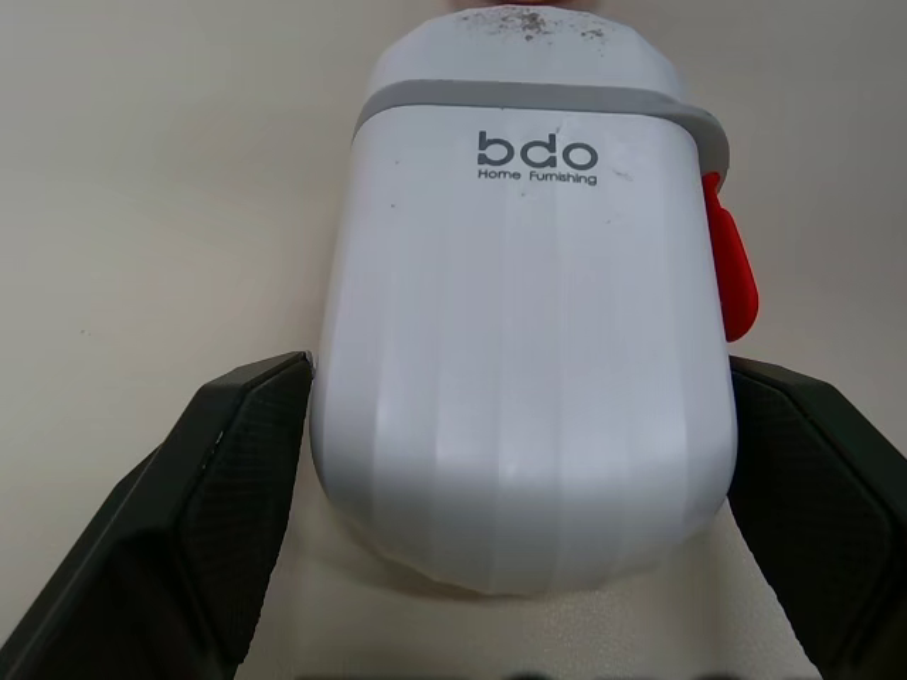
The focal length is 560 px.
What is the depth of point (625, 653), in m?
0.086
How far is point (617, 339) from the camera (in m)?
0.076
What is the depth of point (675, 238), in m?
0.086
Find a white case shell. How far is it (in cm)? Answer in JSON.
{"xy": [525, 428], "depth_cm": 7.0}
